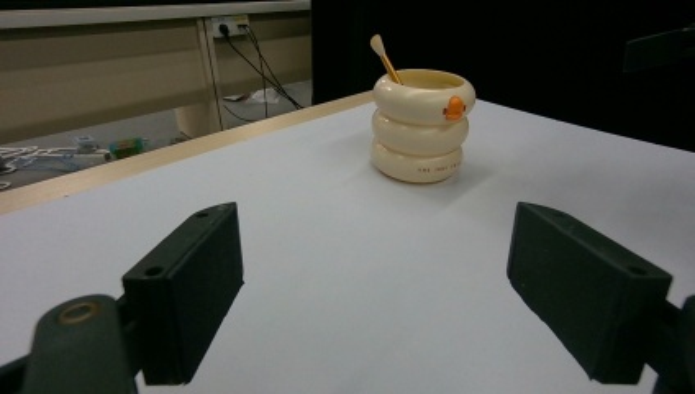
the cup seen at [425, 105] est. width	9.6cm
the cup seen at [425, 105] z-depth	32.8cm
